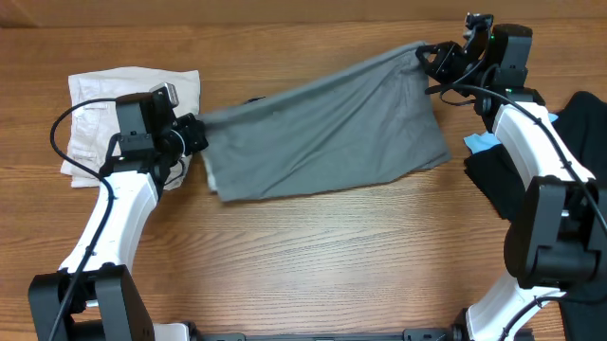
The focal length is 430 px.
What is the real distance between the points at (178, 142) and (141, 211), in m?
0.202
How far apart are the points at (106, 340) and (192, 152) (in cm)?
39.6
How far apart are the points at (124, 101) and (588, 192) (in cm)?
60.8
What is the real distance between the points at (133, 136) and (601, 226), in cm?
60.8
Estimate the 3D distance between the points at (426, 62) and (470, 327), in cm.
47.1
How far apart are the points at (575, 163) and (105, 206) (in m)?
0.561
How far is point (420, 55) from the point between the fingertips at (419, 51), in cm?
1.5
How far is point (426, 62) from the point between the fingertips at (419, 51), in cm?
4.3
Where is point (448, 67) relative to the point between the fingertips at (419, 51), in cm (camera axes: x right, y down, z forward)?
2.8, 5.2, -8.5
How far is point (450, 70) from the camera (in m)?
0.762
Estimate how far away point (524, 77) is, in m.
0.670
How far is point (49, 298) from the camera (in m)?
0.413
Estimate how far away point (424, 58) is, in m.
0.828
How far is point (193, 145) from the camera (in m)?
0.759
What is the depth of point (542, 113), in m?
0.602
